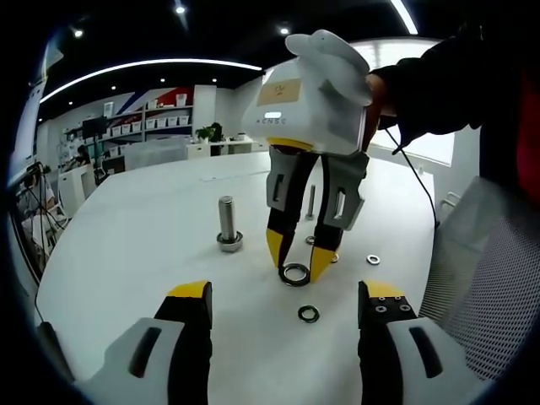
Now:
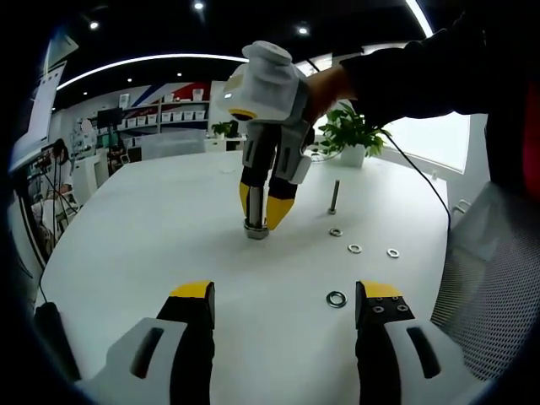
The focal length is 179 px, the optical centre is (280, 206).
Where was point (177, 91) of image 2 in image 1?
[161, 97]
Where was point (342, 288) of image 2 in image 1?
[314, 301]
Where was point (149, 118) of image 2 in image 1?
[134, 126]
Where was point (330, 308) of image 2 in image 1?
[303, 322]
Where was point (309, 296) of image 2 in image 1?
[281, 310]
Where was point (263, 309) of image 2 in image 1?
[236, 324]
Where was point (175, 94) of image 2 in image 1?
[158, 100]
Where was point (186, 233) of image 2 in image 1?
[164, 248]
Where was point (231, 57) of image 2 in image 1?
[215, 61]
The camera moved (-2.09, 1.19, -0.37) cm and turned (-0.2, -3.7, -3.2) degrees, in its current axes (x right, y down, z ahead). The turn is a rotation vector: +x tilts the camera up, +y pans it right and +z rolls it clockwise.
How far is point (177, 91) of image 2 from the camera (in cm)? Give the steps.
Same point in image 1: (161, 97)
Lens distortion: too large to triangulate
Estimated depth ≈ 361.5 cm
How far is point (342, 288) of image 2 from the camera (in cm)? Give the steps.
Same point in image 1: (314, 301)
Lens distortion: too large to triangulate
Estimated depth ≈ 15.5 cm
